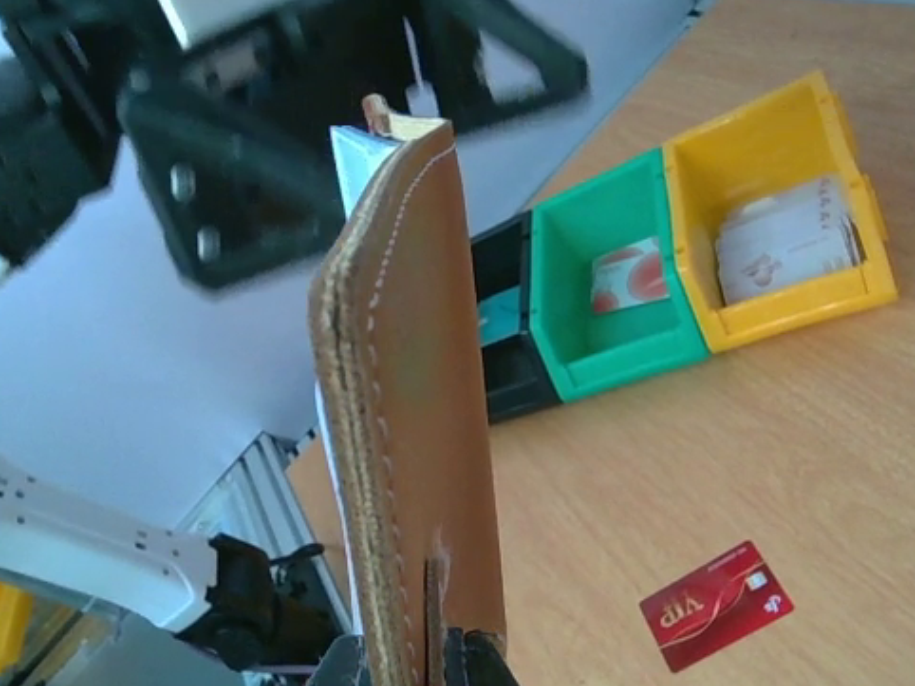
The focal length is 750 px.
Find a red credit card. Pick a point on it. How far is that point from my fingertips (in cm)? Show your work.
Where the fingertips would meet: pixel (411, 673), depth ≈ 9.5 cm
Red credit card: pixel (729, 595), depth ≈ 47.0 cm
Forward = object depth - fingertip depth = 47.0 - 9.5 = 37.5 cm
Right of the fingertips ≈ 20.4 cm
Down from the fingertips ≈ 8.4 cm
Straight-line distance = √(forward² + right² + down²) = √(37.5² + 20.4² + 8.4²) = 43.5 cm
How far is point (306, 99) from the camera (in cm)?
25.8
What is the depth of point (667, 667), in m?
0.474
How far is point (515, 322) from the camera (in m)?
0.694
